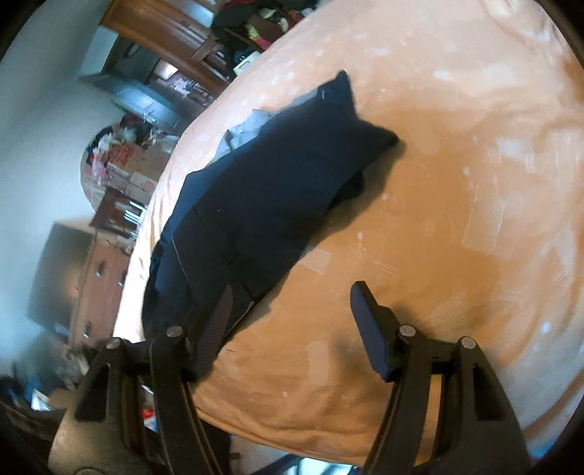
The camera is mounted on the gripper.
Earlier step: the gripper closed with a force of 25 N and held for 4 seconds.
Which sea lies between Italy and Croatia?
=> The Adriatic Sea lies between Italy and Croatia.
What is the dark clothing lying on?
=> A wrinkled peach-coloured sheet
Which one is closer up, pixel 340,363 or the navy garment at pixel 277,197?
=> pixel 340,363
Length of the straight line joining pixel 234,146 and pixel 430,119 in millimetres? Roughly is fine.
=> Roughly 409 millimeters in a straight line.
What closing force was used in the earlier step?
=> The gripper closed with a force of 25 N.
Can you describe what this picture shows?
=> A tilted view past black gripper fingers shows a dark garment spread on a rumpled peach-coloured sheet, with a cluttered room behind it.
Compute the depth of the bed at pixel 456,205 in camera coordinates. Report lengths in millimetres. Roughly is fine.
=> Around 130 millimeters.
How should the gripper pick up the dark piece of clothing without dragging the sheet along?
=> Pinch a raised fold of the dark cloth and lift it straight up before moving sideways.
